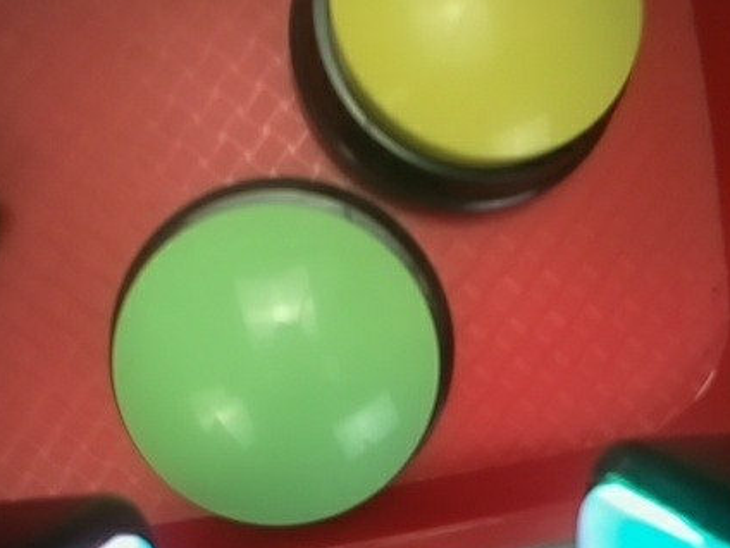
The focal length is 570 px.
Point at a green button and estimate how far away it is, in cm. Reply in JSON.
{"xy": [278, 371], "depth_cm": 12.1}
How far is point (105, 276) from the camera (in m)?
0.15
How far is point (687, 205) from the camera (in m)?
0.16
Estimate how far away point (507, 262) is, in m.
0.16
